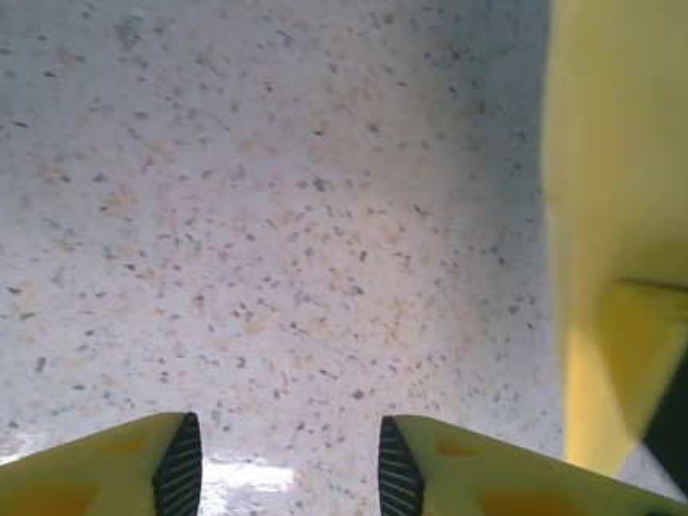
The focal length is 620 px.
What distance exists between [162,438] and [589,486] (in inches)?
1.98

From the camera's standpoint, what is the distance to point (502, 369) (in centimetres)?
25.0

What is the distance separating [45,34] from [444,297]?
15.6 centimetres

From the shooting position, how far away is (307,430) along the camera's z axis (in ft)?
0.694

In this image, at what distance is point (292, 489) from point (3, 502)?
0.159 meters

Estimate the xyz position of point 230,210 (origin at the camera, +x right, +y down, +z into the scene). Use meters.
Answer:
(-0.034, -0.014, 0.184)

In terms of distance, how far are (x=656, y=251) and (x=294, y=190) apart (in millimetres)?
104

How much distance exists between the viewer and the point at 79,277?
0.166 m

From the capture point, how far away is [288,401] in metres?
0.206

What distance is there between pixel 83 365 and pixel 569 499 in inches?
5.51

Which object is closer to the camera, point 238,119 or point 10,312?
point 10,312

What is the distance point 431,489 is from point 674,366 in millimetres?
105

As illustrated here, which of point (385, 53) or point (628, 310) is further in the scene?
point (385, 53)

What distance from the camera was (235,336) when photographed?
7.58 inches

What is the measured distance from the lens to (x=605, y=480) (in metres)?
0.074

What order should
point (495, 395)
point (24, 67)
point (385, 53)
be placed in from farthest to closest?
point (495, 395)
point (385, 53)
point (24, 67)

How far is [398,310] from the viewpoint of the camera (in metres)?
0.221

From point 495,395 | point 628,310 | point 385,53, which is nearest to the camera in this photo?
point 628,310

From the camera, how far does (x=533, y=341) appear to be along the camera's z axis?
0.255 m

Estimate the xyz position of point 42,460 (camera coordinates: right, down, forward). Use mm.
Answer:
(-36, 24, 71)

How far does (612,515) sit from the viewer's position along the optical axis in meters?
0.067

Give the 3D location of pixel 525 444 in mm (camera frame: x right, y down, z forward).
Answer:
(73, 75, 264)

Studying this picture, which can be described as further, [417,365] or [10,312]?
[417,365]
